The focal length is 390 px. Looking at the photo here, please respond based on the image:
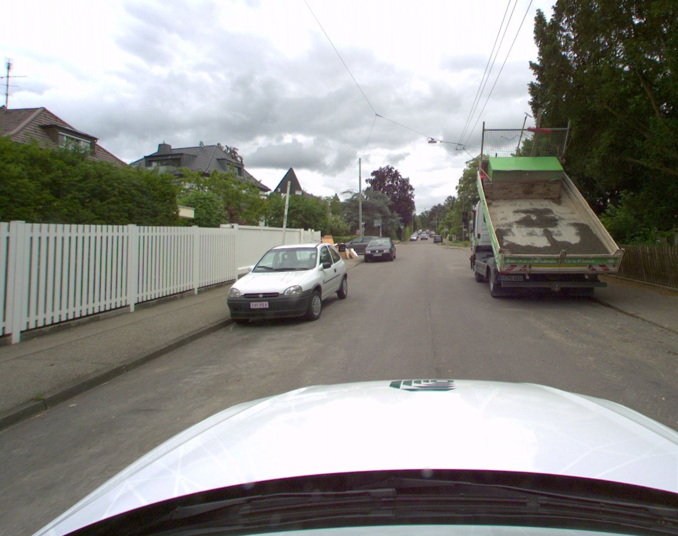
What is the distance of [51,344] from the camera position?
257 inches

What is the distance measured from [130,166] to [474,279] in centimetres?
986

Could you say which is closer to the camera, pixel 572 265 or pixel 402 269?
pixel 572 265

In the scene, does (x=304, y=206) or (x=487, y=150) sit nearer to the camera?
(x=487, y=150)

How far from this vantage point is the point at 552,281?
7547 mm

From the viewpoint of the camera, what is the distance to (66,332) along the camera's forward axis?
7.18 m

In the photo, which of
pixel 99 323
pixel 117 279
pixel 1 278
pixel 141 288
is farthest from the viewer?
pixel 141 288

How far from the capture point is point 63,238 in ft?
23.6

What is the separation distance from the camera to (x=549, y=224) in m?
8.59

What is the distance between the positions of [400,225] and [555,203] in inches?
2694

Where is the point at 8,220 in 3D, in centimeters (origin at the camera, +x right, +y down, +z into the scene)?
(-483, -77, 702)

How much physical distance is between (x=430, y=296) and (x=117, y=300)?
6.33m

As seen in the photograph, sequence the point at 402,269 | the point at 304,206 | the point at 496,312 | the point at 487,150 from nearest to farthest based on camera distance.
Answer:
the point at 496,312, the point at 487,150, the point at 402,269, the point at 304,206

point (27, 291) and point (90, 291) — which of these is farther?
point (90, 291)

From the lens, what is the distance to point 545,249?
785 centimetres

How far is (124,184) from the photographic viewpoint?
9.26 meters

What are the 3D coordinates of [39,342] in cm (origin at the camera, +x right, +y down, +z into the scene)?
(-407, 98, 665)

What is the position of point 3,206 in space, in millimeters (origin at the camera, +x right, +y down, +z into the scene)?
(-4897, -970, 7023)

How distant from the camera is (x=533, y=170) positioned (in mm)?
9206

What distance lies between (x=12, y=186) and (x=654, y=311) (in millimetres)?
10991

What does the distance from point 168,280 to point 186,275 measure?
72 centimetres

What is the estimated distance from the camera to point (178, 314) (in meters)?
8.40

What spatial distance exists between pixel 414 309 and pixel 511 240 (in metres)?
2.75
